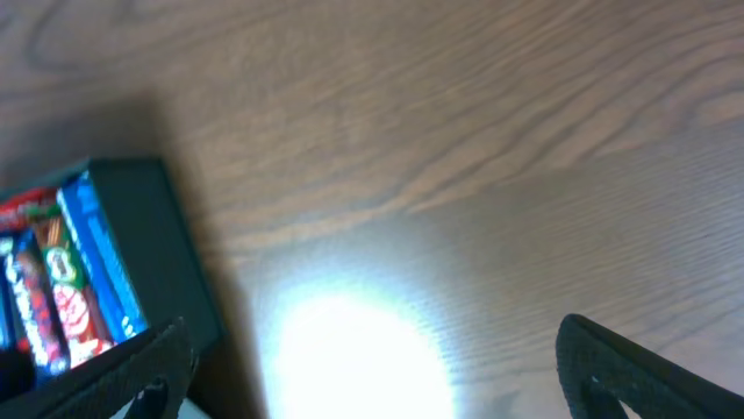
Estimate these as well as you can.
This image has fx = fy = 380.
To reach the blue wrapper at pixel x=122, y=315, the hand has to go left.
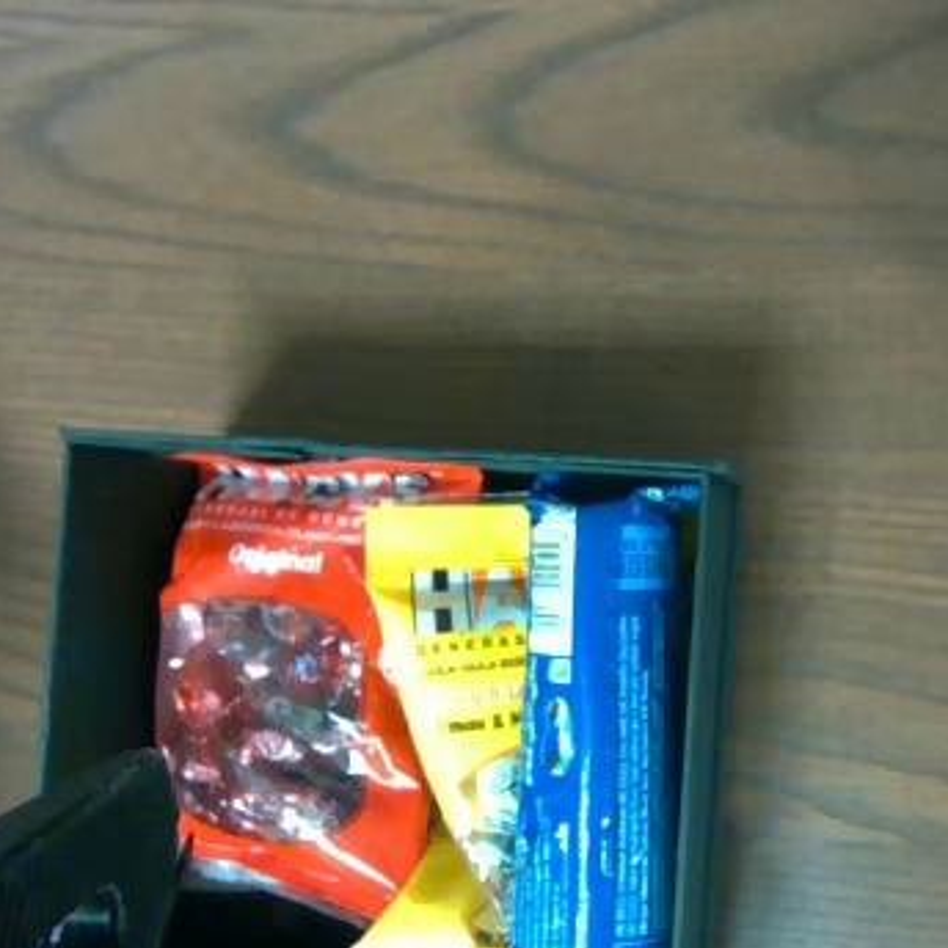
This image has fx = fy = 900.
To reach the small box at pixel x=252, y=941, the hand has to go left.
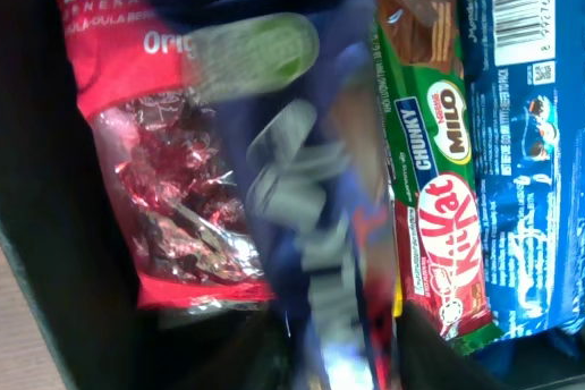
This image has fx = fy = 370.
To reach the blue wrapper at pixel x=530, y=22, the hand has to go right.
